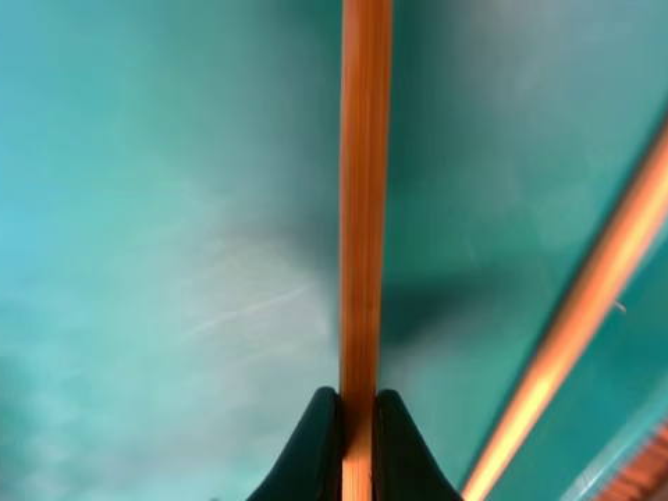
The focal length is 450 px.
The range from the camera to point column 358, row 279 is 86 millimeters.
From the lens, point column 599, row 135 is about 83 millimeters away.
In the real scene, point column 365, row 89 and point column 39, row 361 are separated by 110 millimeters, point to point.
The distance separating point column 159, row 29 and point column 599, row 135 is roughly 85 millimeters.
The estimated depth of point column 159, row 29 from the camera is 84 millimeters.
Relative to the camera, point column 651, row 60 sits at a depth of 77 millimeters.
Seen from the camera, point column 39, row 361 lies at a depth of 122 millimeters.
